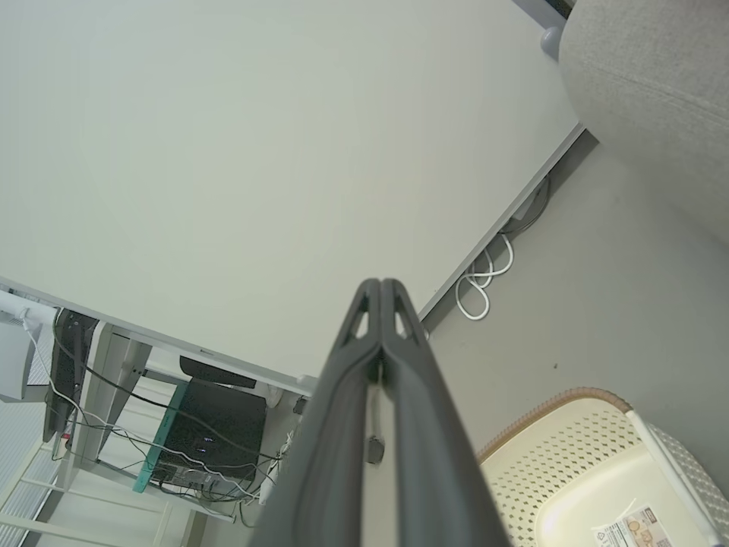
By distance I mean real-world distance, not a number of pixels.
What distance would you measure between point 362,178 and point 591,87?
45.4 centimetres

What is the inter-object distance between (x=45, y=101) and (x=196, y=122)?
0.796 ft

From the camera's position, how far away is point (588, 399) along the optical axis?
0.384 m

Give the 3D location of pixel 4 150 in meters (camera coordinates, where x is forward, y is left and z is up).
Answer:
(0.655, 0.637, 0.218)

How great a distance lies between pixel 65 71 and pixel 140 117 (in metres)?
0.123

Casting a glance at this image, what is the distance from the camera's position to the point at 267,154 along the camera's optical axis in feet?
2.248

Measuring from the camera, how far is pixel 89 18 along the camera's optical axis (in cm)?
55.2

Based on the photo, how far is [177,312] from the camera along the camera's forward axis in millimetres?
893

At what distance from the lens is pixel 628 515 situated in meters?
0.415

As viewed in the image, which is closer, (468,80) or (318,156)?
(468,80)

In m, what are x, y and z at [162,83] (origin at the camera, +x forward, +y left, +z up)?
(0.611, 0.330, 0.311)

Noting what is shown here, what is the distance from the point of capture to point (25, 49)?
1.862ft

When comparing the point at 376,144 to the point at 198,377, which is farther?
the point at 198,377

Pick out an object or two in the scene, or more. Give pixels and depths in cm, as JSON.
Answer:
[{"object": "basket", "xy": [608, 472], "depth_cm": 45.1}]

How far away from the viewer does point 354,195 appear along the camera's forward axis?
739 mm

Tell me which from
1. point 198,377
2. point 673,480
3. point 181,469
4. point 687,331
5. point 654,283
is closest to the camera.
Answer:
point 673,480

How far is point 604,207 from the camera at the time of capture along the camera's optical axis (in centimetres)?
63.7

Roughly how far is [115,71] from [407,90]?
1.557 feet
